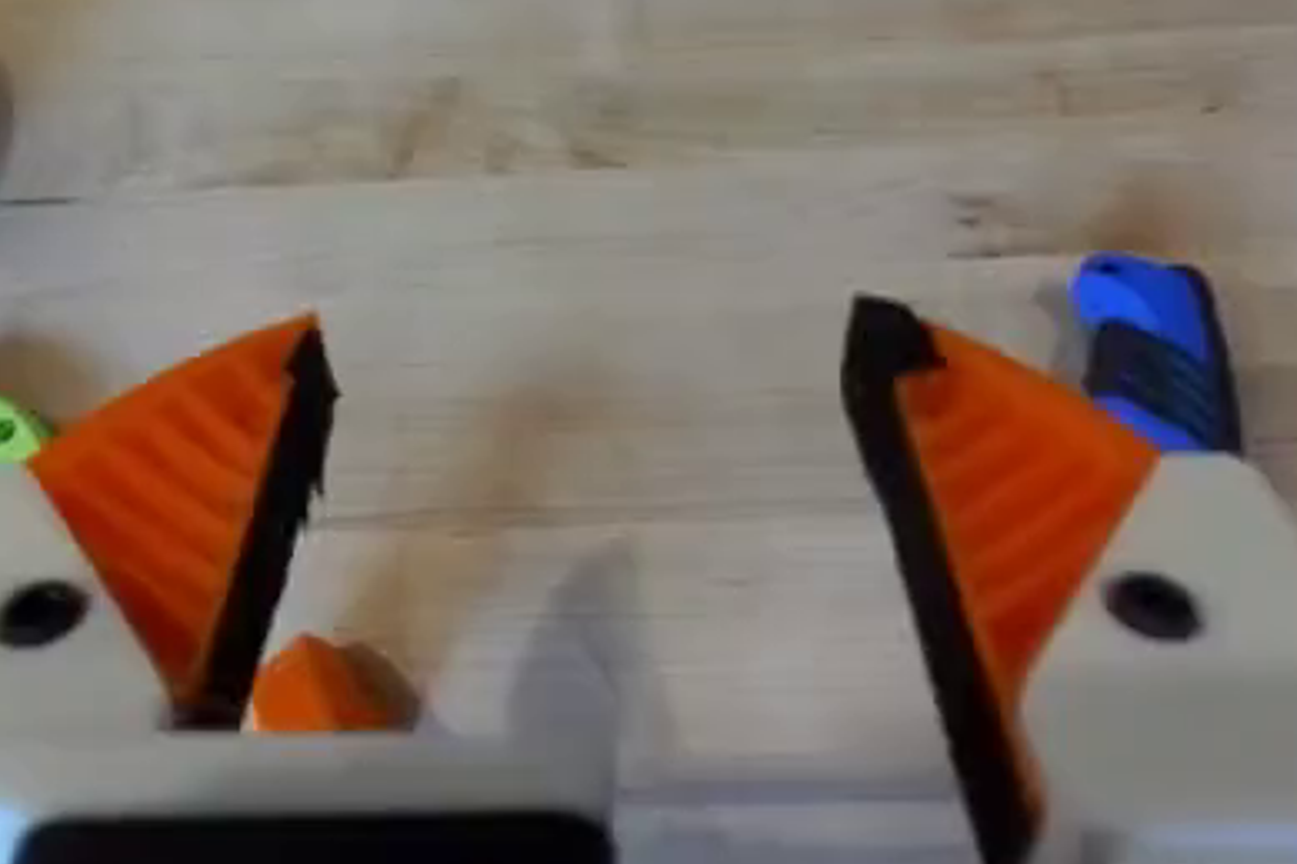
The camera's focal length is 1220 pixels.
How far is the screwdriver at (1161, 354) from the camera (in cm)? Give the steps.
Physical size ≈ 4.3 cm
Edge pixels: (1086, 365), (1225, 345)
Size in the image = sqrt((1225 - 1086)^2 + (365 - 345)^2) = 140 px
Depth = focal length * physical size / size in the image = 1220 * 4.3 / 140 = 37.5 cm
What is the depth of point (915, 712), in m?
0.389
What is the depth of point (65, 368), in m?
0.447
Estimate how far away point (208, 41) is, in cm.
49.0
